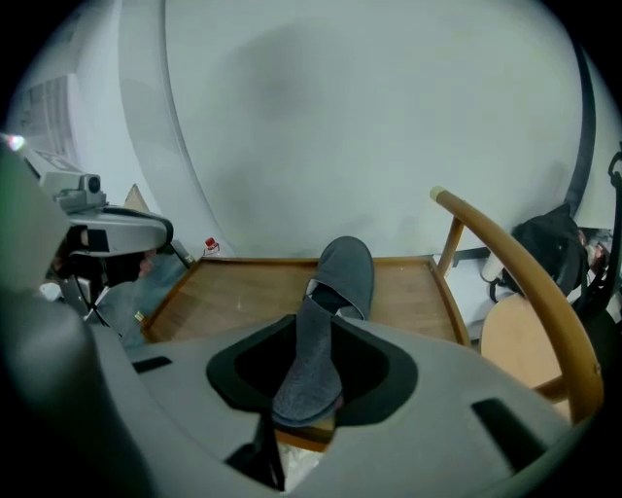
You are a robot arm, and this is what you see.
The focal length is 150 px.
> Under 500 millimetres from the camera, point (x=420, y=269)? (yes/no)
yes
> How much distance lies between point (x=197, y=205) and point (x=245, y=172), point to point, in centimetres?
Straight-line distance, point (x=197, y=205) to point (x=245, y=172): 24.1 centimetres.
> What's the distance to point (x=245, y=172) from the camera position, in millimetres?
From where the picture was taken, point (x=245, y=172) is about 393 millimetres away.
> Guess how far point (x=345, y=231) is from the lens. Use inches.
Measured from the camera, point (x=345, y=231) is 18.2 inches away.
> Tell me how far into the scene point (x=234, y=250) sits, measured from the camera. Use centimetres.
Point (x=234, y=250) is at a depth of 57.8 centimetres.
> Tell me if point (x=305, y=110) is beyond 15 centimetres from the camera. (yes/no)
yes
